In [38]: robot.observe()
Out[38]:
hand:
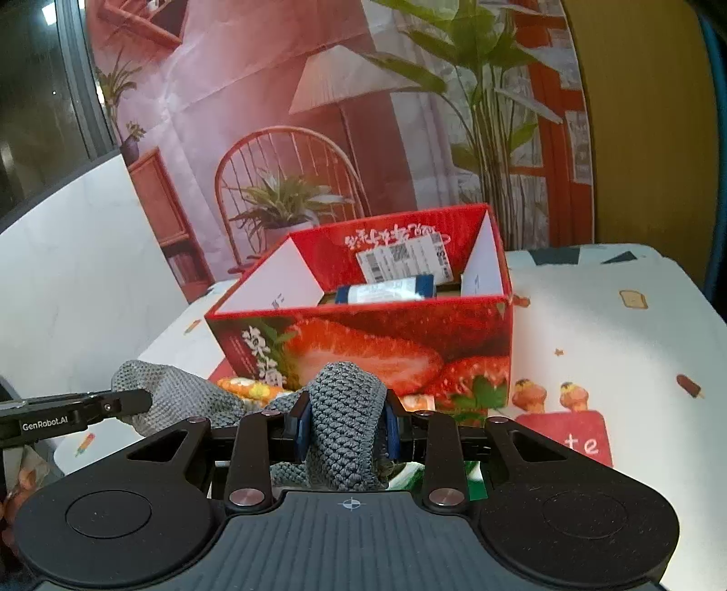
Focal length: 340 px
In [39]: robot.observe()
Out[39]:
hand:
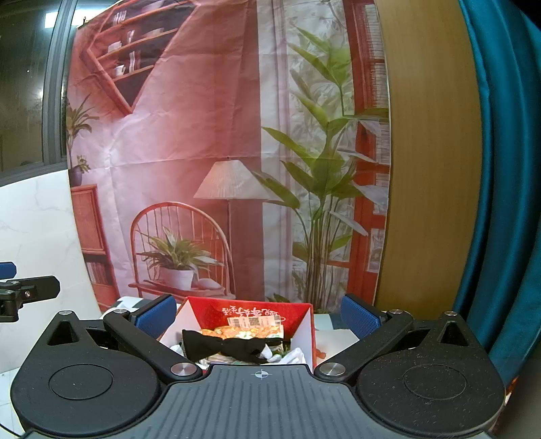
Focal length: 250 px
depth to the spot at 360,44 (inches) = 22.4
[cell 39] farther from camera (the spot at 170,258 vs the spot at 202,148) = spot at 170,258
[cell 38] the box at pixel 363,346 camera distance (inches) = 12.1
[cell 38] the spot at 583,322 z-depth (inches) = 14.1
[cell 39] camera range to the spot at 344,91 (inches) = 25.0
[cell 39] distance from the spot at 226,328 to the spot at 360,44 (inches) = 36.1
